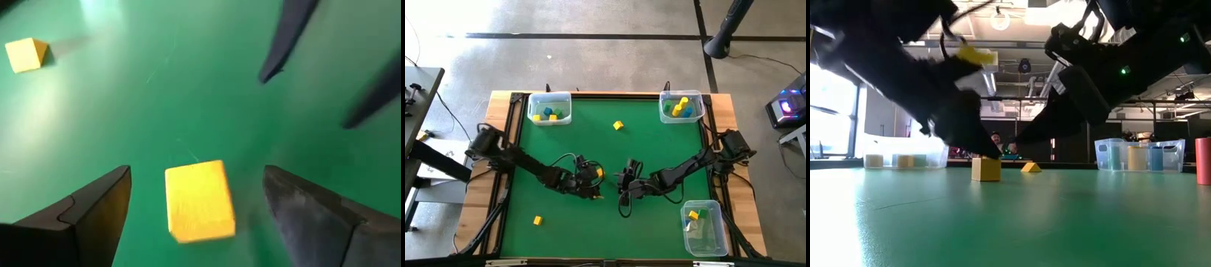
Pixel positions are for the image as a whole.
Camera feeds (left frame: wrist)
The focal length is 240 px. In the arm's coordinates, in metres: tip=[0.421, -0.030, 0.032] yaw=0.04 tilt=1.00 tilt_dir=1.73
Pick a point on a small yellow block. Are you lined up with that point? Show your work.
Small yellow block: pixel (198, 200)
Where the gripper would land if it went straight down: (200, 179)
Error right in the picture ≈ -0.001 m
Error up in the picture ≈ -0.010 m
Picture right, in the arm's axes = (cos(yaw), sin(yaw)) = (cos(0.04), sin(0.04)) = (0.999, 0.040)
Picture up, in the arm's axes = (-sin(yaw), cos(yaw)) = (-0.040, 0.999)
Move = error right × picture right + error up × picture up = -0.001 × (0.999, 0.040) + (-0.010) × (-0.040, 0.999) = (-0.001, -0.010) m
Target = tip + move = (0.421, -0.030) + (-0.001, -0.010) = (0.420, -0.040) m
Distance to move = √((-0.001)² + (-0.010)²) = 0.010 m
Lined up (within 0.02 m)? 0.010 < 0.02, so yes
